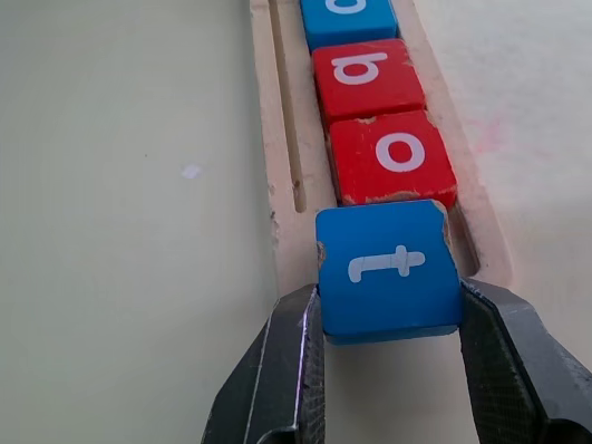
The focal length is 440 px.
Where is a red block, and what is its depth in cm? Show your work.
Pixel: (365, 78)
Endpoints: (318, 87), (413, 71)
Span in the image = sqrt((413 - 318)^2 + (87 - 71)^2) = 96 px
Actual span ≈ 3.1 cm
Distance = focal length * actual span / span in the image = 440 * 3.1 / 96 = 14.2 cm
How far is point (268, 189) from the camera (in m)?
0.130
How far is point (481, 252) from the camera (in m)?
0.119
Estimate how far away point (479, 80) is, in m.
0.155
